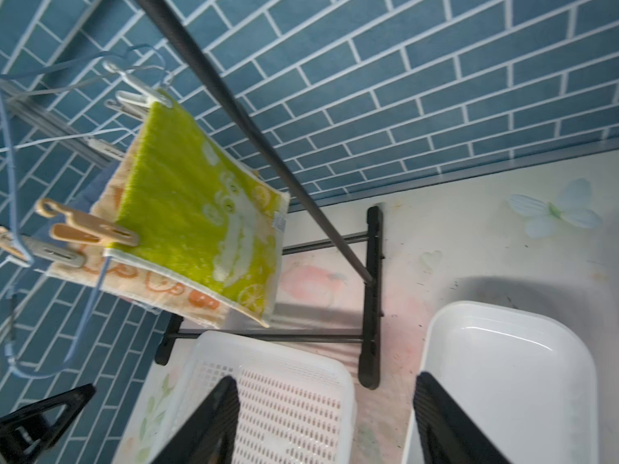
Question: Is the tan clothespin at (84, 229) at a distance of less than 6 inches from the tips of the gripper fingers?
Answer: No

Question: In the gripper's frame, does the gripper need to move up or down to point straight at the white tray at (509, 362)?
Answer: You'd move down.

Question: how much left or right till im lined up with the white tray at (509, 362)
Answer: 24.6 centimeters to the right, approximately.

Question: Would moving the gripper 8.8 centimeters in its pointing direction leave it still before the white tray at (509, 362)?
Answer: Yes

